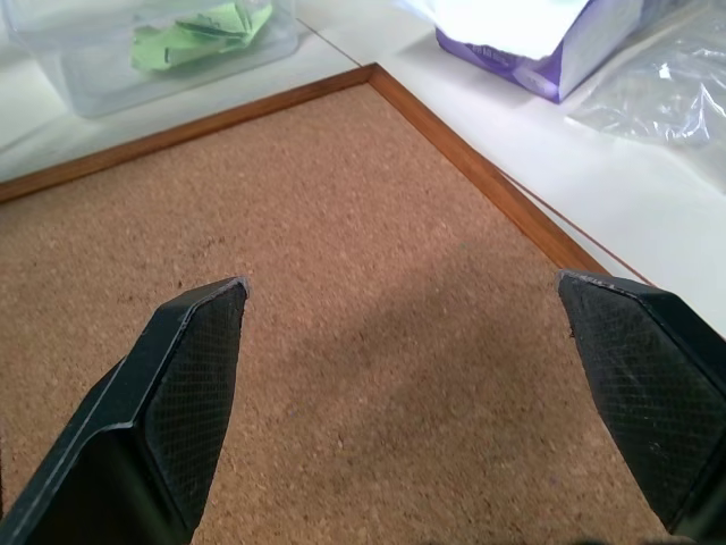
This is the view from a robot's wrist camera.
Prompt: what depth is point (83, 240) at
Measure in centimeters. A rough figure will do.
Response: Approx. 25 centimeters.

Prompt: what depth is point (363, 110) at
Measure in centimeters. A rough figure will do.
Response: Approx. 33 centimeters.

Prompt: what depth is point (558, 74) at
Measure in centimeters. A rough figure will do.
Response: Approx. 30 centimeters.

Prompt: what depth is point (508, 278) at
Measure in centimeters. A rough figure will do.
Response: Approx. 23 centimeters.

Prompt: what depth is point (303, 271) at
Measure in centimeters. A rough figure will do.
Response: Approx. 23 centimeters.

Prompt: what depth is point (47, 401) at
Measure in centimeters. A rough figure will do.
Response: Approx. 20 centimeters.

